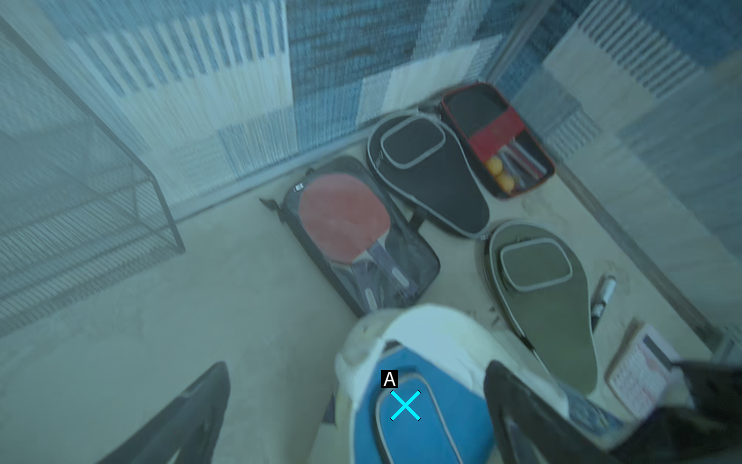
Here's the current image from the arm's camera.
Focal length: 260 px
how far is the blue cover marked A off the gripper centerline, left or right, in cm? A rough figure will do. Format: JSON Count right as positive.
{"right_cm": 6}
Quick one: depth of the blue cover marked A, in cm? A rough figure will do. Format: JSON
{"value_cm": 32}
